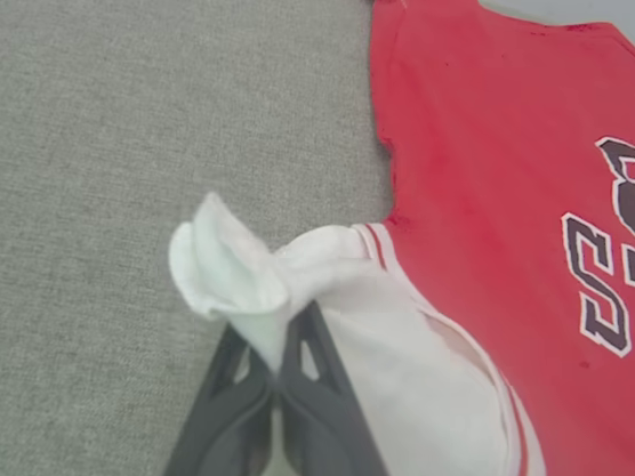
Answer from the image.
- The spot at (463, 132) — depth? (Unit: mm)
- About 299 mm.
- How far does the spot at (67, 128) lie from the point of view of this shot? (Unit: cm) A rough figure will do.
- About 24 cm.
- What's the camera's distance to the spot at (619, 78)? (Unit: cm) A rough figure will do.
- About 41 cm.
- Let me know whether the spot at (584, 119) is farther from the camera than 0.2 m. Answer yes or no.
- Yes.
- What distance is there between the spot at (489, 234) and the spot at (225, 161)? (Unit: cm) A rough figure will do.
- About 12 cm.
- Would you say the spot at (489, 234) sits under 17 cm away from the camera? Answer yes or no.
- No.
